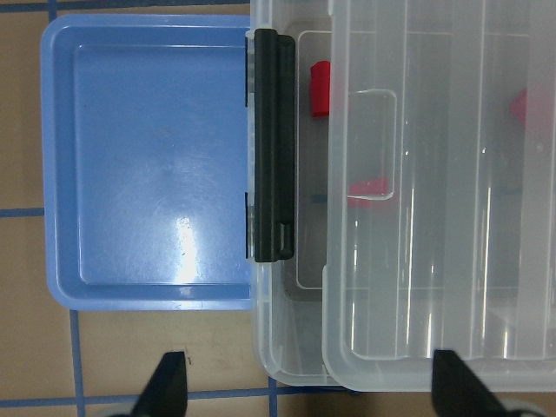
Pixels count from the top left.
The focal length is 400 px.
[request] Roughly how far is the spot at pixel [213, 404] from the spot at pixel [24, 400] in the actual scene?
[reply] Roughly 23.5 centimetres in a straight line.
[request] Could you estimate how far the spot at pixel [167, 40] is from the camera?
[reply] Estimated at 46.7 centimetres.
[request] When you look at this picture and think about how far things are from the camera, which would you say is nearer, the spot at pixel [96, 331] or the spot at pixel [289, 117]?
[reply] Looks like the spot at pixel [289, 117].
